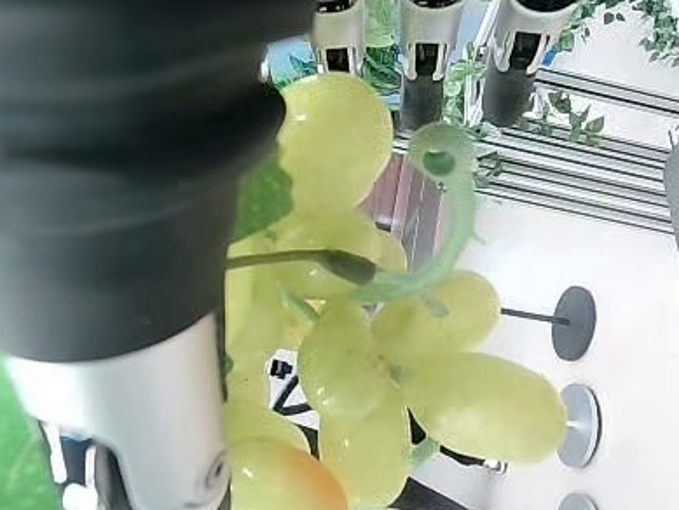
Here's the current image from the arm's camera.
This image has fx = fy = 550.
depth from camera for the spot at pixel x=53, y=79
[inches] Looks like 2.0 in.
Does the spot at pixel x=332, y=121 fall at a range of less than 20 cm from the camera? Yep
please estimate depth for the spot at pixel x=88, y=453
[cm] It's about 7.1 cm away.
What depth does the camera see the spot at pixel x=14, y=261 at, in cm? The spot at pixel x=14, y=261 sits about 6.0 cm away.
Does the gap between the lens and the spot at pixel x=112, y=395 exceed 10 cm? Nope
